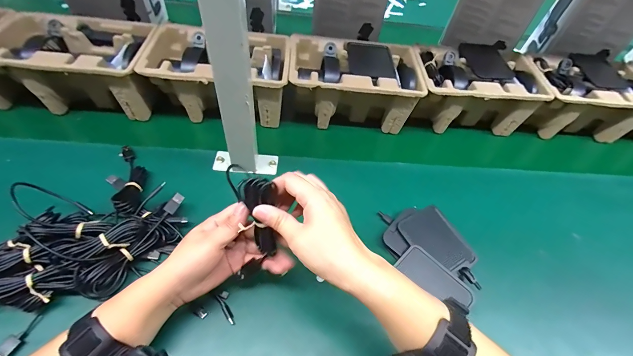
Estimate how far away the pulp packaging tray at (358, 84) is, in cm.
55.0
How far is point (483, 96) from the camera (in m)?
0.522
